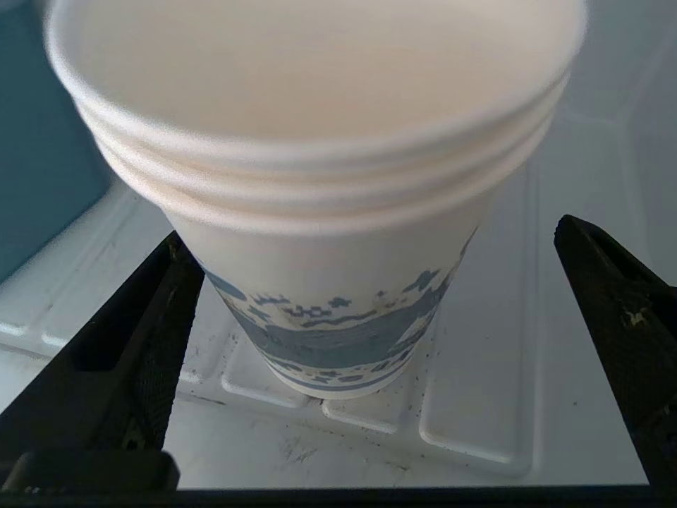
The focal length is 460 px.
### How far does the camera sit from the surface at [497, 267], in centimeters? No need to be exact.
15 centimeters

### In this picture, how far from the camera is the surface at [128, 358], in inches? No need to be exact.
3 inches

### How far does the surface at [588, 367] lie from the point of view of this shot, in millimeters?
135 millimeters

